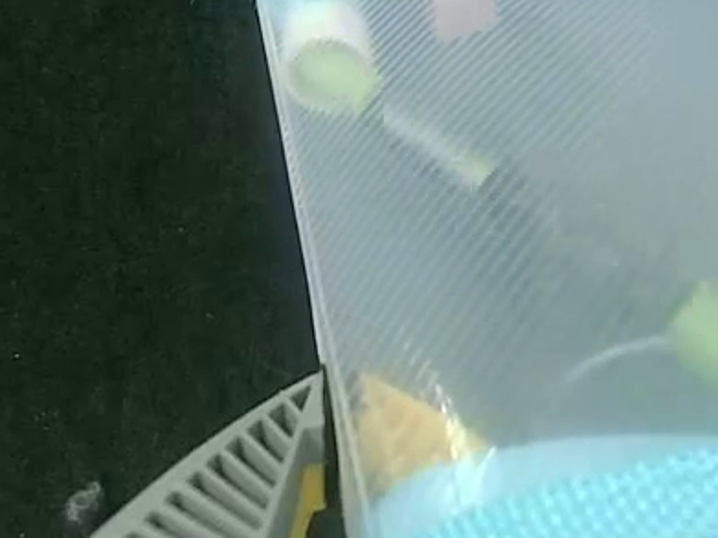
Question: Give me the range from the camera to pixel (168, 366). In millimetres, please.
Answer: 284 millimetres or so.

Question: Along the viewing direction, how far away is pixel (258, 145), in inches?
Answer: Somewhere near 11.5 inches.

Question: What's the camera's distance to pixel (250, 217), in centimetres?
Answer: Depth: 28.9 centimetres.

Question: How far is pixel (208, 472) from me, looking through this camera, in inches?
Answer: I'd say 4.1 inches.

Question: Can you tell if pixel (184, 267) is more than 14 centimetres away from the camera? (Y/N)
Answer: Y

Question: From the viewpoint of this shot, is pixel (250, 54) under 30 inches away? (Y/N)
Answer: Y

